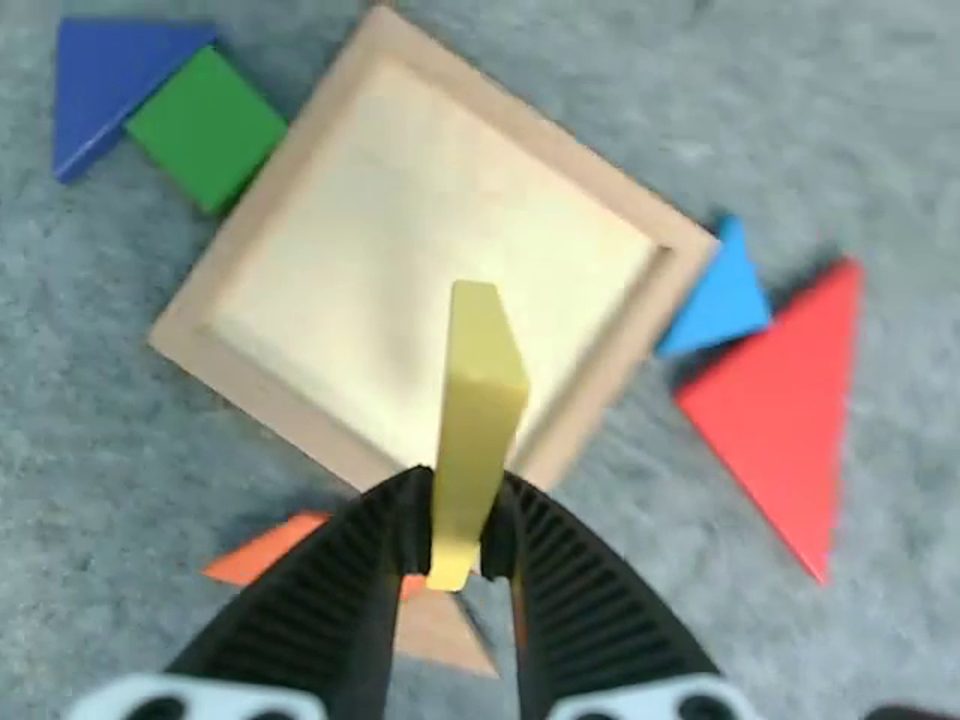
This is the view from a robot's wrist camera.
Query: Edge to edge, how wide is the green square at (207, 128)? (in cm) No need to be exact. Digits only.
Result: 4
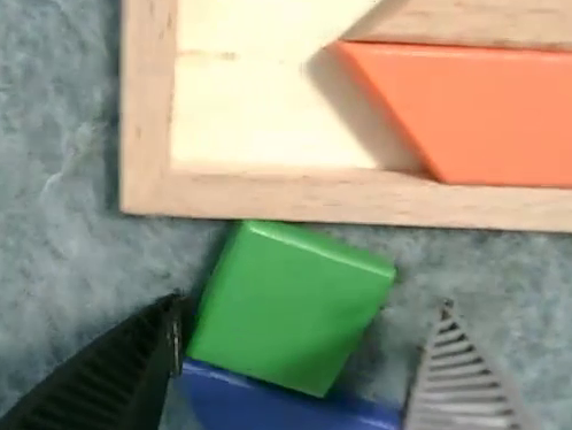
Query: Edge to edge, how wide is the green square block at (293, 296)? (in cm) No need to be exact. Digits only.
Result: 4
